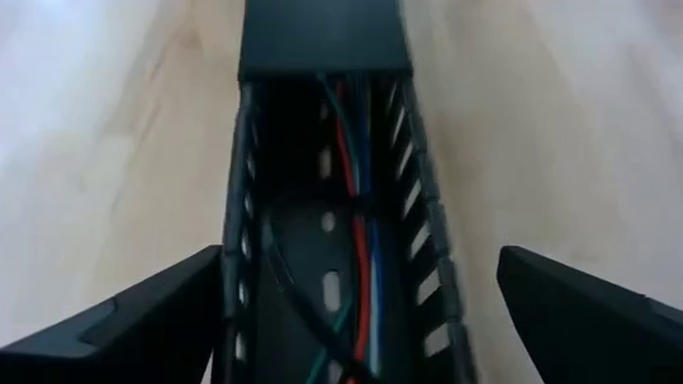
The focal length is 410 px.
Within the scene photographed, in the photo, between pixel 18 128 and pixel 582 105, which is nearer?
pixel 18 128

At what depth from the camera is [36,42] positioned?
195 mm

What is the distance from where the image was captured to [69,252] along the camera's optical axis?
14.2 centimetres

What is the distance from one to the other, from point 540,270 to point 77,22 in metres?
0.237

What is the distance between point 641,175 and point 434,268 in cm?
13.1

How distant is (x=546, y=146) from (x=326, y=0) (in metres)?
0.115

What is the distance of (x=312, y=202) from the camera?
0.478ft

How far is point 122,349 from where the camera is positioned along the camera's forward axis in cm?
5.9

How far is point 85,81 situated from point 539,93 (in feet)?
0.706

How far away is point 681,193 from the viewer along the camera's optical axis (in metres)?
0.176

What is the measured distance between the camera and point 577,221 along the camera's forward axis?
0.165 metres

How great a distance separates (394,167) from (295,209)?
37mm

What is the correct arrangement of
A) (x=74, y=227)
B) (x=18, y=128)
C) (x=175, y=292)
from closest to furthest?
1. (x=175, y=292)
2. (x=74, y=227)
3. (x=18, y=128)

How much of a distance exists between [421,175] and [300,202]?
0.048m

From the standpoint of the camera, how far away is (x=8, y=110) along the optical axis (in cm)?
17.2

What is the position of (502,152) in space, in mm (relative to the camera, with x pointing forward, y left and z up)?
(180, -70, 17)

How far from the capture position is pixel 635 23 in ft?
0.776

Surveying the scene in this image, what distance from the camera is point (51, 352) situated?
0.053 metres

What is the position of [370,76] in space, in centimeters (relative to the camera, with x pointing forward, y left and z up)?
(12.6, -0.9, 3.5)

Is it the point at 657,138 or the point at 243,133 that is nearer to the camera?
the point at 243,133

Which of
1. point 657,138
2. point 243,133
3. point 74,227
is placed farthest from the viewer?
point 657,138

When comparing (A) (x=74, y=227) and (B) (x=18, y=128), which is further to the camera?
(B) (x=18, y=128)

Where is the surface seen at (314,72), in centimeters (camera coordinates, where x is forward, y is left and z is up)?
(12.3, 0.8, 3.6)
